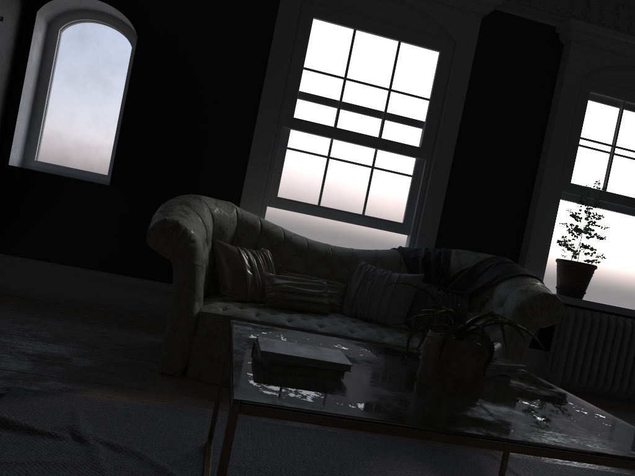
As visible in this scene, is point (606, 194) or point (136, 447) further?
point (606, 194)

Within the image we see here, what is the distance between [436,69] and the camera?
16.7 feet

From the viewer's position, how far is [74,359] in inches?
129

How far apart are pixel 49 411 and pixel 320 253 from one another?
96.7 inches

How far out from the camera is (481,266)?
4.28 metres

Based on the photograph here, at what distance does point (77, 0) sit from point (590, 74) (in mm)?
4775

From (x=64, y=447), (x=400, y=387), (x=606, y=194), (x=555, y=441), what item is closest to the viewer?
(x=555, y=441)

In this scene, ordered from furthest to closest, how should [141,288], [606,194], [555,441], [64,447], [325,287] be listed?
[606,194]
[141,288]
[325,287]
[64,447]
[555,441]

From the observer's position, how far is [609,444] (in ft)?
5.43

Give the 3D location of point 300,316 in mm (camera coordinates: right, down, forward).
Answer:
(-116, 458, 3732)

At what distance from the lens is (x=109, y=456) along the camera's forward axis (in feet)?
7.03

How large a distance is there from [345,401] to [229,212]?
9.20 ft

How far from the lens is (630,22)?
5.42 m

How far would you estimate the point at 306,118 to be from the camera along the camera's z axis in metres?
4.94

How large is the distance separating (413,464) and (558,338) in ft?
10.5

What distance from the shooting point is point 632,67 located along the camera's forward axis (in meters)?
5.41

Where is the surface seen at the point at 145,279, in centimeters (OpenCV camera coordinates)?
(-153, 27, 488)

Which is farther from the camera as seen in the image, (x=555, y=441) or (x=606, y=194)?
(x=606, y=194)

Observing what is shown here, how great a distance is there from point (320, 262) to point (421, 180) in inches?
55.3

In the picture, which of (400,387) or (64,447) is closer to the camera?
(400,387)

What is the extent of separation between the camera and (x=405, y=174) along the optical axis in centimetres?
516

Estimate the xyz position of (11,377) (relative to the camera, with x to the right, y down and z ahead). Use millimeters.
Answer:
(-1548, 652, 2782)

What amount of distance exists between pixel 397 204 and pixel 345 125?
0.88 meters
